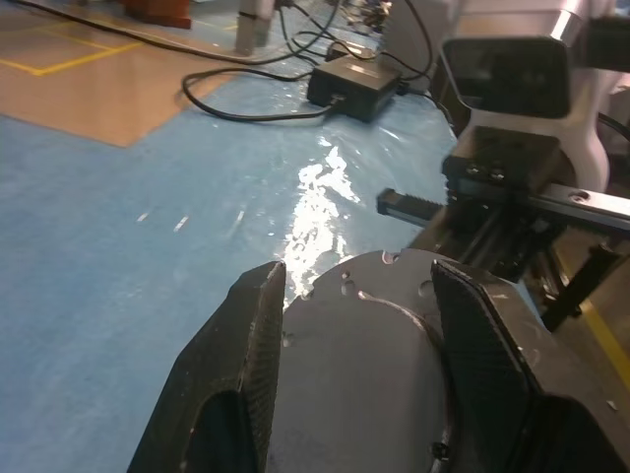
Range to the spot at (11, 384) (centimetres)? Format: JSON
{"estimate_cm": 14.9}
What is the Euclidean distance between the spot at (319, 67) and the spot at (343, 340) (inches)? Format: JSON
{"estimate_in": 17.5}
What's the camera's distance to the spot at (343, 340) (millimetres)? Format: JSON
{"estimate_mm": 101}
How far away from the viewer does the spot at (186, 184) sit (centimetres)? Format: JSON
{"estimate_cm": 28.5}
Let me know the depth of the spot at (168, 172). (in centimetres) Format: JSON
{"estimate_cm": 29.2}
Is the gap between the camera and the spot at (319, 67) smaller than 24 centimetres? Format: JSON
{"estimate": false}
